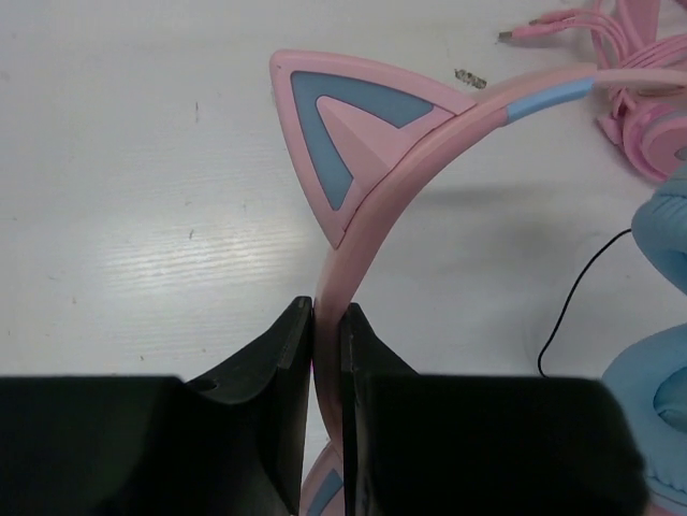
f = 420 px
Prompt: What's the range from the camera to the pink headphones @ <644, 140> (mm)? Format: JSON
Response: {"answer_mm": 335}

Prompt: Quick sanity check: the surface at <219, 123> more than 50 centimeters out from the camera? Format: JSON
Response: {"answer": false}

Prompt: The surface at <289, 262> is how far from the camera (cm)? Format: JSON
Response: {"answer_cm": 35.9}

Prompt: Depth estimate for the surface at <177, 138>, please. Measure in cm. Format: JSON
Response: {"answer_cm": 35.0}

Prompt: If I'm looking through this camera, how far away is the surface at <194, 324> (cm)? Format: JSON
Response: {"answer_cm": 35.3}

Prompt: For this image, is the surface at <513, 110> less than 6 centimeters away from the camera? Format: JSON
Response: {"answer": false}

